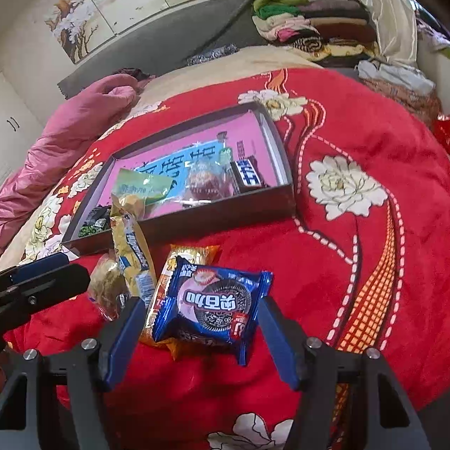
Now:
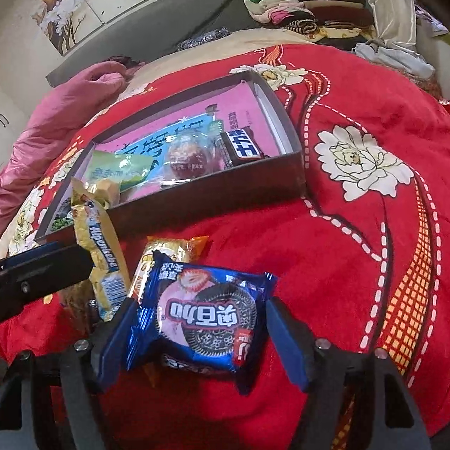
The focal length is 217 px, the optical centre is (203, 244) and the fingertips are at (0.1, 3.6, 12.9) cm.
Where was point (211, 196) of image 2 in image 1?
[222, 215]
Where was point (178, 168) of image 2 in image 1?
[197, 192]
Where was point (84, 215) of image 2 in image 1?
[122, 225]
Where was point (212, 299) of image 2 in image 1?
[217, 290]
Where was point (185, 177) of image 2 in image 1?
[202, 198]
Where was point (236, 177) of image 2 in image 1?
[242, 202]
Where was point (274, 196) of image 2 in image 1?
[270, 216]
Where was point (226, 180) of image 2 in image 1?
[234, 204]
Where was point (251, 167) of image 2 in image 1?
[254, 195]
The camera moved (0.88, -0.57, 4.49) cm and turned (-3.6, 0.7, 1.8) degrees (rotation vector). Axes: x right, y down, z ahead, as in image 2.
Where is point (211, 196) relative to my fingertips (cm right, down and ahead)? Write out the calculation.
Same point in image 1: (222, 215)
Lens distortion: small
Without the rotation = (222, 215) rotated by (3.6, -0.7, -1.8) degrees = (218, 200)
Parallax in x = 218 - 211 = 7 px, too small to triangulate
Depth ≈ 14.6 cm
Right of the camera = (x - centre x) · depth / focal length = (211 - 203) · 14.6 / 217 = 0.5 cm
Down from the camera = (y - centre y) · depth / focal length = (196 - 244) · 14.6 / 217 = -3.2 cm
From the fingertips = (right, down, depth) - fingertips = (0.5, -3.2, 14.6) - (0.1, 3.6, 12.9) = (0.4, -6.8, 1.7) cm
Between the fingers? no
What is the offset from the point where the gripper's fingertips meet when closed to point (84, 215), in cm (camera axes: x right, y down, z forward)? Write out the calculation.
Same point in image 1: (122, 225)
Lens distortion: too large to triangulate
Depth ≈ 13.4 cm
Right of the camera ≈ -8.3 cm
Down from the camera ≈ -2.0 cm
From the fingertips = (right, down, depth) - fingertips = (-8.3, -2.0, 13.4) - (0.1, 3.6, 12.9) = (-8.4, -5.6, 0.5) cm
Between the fingers? no
